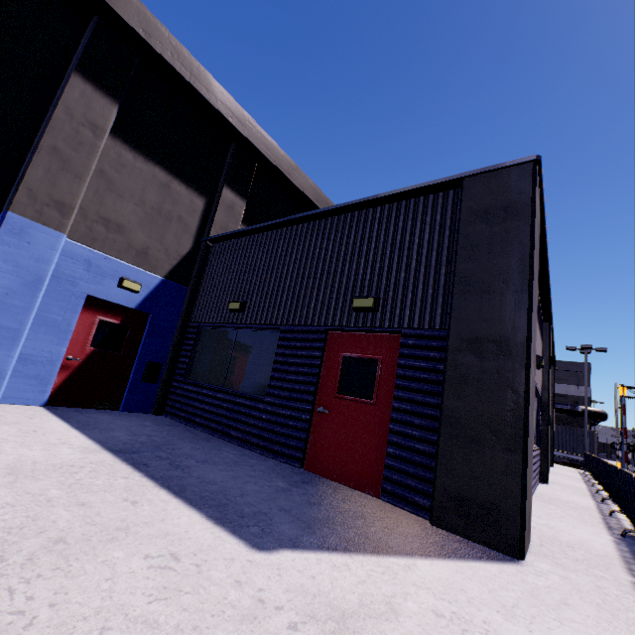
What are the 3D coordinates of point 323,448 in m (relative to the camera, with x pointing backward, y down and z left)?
(-5.41, 2.24, -0.11)

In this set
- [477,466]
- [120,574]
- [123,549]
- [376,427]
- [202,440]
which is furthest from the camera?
[202,440]

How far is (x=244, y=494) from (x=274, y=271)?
15.9ft

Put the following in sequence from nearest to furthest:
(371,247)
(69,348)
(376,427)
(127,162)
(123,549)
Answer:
1. (123,549)
2. (376,427)
3. (371,247)
4. (69,348)
5. (127,162)

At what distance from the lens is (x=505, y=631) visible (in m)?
2.16

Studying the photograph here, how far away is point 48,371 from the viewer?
6648mm

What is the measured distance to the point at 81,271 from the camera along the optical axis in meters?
7.10

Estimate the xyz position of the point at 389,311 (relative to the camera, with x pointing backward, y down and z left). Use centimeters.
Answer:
(-535, -11, -121)

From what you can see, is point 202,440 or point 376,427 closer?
point 376,427

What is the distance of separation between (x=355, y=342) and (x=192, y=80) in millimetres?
8291

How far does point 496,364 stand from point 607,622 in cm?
235

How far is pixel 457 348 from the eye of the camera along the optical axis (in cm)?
433

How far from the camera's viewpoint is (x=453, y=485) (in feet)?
12.7

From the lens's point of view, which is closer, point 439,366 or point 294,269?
point 439,366

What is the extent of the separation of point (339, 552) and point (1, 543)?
2457 millimetres

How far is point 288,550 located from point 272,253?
6162 mm

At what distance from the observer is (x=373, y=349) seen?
5.42m

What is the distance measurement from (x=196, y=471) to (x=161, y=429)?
2869 mm

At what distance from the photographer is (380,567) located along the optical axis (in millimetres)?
2701

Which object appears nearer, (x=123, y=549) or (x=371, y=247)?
(x=123, y=549)

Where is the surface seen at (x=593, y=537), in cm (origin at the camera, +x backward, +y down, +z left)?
(-484, 335, -422)

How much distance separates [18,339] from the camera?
6.12m

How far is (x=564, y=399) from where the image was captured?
3306 cm
